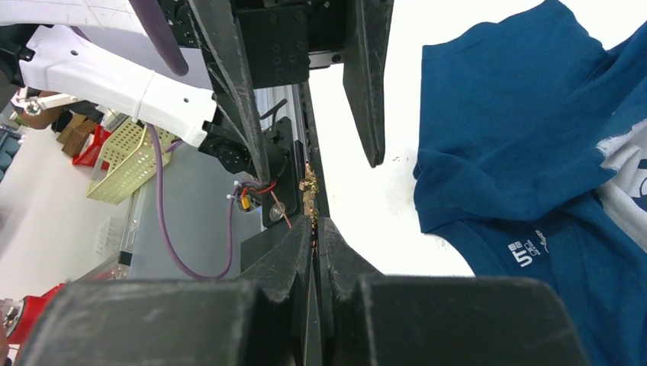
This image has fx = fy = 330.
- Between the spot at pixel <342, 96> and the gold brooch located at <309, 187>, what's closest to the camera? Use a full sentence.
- Comparing how far the spot at pixel <342, 96> and the gold brooch located at <309, 187> are from the camera, the nearer is the gold brooch located at <309, 187>.
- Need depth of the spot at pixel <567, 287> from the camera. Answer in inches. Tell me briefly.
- The spot at pixel <567, 287> sits 10 inches from the camera.
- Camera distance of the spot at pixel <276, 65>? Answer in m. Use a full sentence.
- The spot at pixel <276, 65> is at a depth of 0.20 meters.
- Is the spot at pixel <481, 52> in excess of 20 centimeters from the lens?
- Yes
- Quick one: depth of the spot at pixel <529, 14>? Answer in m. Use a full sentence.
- Looking through the camera, the spot at pixel <529, 14> is about 0.37 meters away.
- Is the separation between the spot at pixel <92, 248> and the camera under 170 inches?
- Yes
